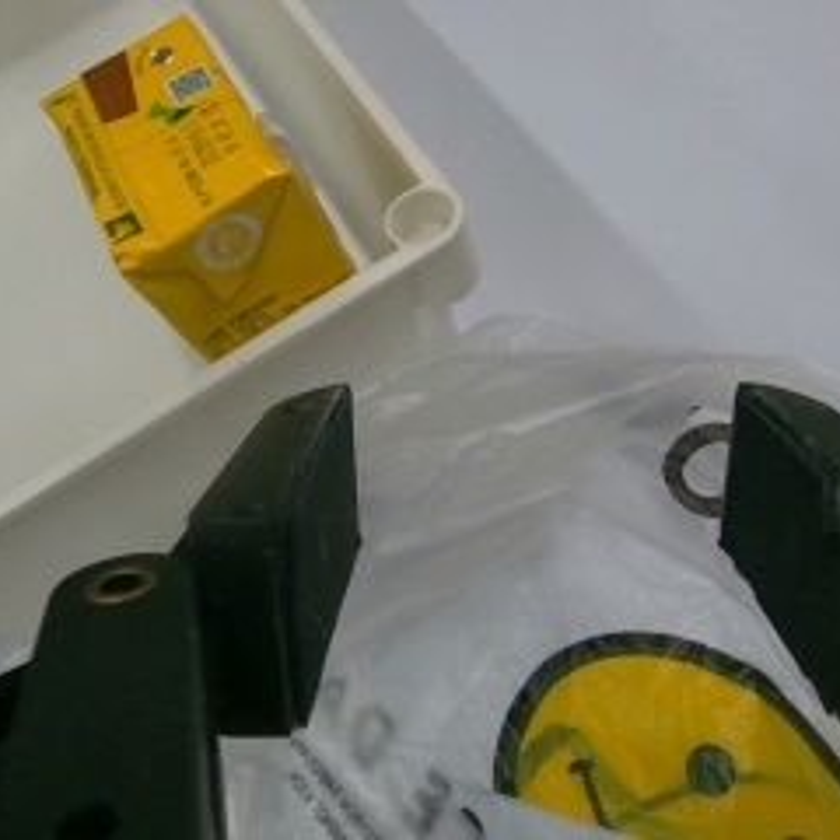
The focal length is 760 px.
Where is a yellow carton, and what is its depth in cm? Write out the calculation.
Pixel: (225, 246)
Edges: (110, 241), (269, 140)
Size in the image = sqrt((269 - 110)^2 + (241 - 140)^2) = 188 px
Actual size ≈ 3.8 cm
Distance from the camera = focal length * actual size / size in the image = 760 * 3.8 / 188 = 15.4 cm
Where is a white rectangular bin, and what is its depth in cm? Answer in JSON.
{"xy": [33, 425], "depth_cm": 27.1}
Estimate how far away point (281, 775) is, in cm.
20.6
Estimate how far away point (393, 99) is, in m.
0.306
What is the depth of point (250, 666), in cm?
7.3
